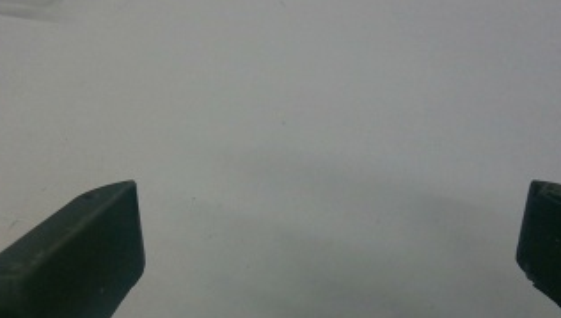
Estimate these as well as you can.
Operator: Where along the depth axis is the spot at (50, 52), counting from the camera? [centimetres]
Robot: ~24.4 centimeters
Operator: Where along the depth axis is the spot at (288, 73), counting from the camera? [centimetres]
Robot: ~19.8 centimeters
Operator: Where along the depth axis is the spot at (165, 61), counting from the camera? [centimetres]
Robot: ~21.9 centimeters
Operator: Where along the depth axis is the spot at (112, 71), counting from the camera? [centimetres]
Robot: ~22.2 centimeters
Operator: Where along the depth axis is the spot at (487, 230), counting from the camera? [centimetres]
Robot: ~13.9 centimeters
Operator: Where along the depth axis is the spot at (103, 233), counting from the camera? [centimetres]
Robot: ~7.4 centimeters
